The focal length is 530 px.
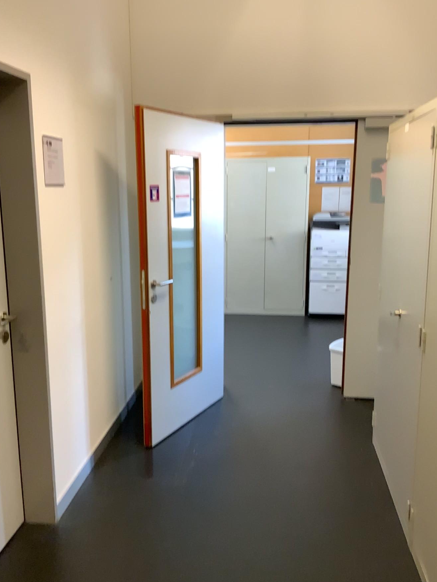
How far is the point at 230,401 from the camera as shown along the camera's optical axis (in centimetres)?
393

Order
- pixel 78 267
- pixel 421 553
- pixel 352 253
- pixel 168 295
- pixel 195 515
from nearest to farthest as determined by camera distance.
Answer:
1. pixel 421 553
2. pixel 195 515
3. pixel 78 267
4. pixel 168 295
5. pixel 352 253

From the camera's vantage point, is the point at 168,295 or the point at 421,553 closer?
the point at 421,553

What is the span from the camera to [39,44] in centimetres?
223

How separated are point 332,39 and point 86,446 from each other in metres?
3.03

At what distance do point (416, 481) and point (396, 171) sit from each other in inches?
54.9

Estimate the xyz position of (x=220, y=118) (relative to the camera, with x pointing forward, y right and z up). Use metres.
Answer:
(3.62, 0.01, 1.19)

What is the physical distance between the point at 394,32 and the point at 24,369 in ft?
10.2

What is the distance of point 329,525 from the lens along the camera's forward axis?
2.49 m

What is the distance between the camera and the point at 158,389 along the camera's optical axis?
3.26m

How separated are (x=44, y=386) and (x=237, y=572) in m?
1.15

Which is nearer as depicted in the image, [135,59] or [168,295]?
[168,295]

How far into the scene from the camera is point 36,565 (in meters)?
2.22

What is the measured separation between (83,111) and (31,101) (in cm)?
65

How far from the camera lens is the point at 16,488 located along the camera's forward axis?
2468 mm

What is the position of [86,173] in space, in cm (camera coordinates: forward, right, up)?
(285, -72, 64)

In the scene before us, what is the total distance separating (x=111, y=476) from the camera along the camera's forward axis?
9.60 feet

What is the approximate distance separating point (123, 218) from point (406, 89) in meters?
2.08

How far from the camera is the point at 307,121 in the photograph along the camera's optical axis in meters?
3.62

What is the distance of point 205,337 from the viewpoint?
3782 mm

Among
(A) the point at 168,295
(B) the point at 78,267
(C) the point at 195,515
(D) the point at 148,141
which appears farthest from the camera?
(A) the point at 168,295

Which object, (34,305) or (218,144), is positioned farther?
(218,144)

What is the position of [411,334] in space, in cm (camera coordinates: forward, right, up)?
(222, 81, -18)
